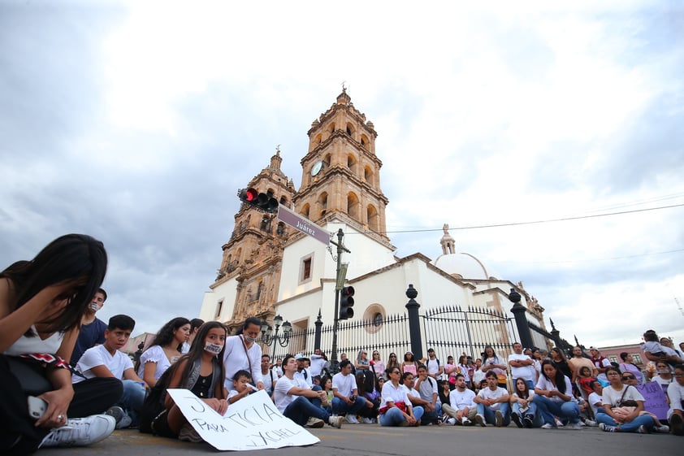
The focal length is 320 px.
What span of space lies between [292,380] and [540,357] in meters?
6.75

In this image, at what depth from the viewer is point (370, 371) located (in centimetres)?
771

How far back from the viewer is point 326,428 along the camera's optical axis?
16.0 ft

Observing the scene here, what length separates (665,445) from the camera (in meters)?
3.13

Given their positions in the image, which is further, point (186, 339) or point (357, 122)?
point (357, 122)

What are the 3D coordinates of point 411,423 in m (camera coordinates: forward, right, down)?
(5.75, 1.24, 3.49)

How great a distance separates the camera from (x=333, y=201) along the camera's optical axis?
22.3 m

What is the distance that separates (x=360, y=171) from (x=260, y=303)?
13098mm

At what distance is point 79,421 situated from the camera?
211 centimetres

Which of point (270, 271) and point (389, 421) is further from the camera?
point (270, 271)

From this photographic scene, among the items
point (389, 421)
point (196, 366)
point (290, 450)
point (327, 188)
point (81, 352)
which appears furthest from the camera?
point (327, 188)

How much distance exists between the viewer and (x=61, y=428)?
202cm

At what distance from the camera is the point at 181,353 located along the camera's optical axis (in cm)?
473

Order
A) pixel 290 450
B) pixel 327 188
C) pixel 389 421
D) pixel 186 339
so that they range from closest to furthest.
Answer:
1. pixel 290 450
2. pixel 186 339
3. pixel 389 421
4. pixel 327 188

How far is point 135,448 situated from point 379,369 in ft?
25.4

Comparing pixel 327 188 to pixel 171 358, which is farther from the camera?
pixel 327 188

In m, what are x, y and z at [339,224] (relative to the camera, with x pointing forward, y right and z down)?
(20.77, -0.13, -0.21)

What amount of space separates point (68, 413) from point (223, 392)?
1.42 m

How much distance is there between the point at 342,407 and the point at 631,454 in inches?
197

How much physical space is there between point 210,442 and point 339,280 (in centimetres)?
790

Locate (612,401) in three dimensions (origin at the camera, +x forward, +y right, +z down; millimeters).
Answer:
(5152, 4343, 2774)

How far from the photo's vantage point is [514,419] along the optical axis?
5.98 m

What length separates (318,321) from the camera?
1420 centimetres
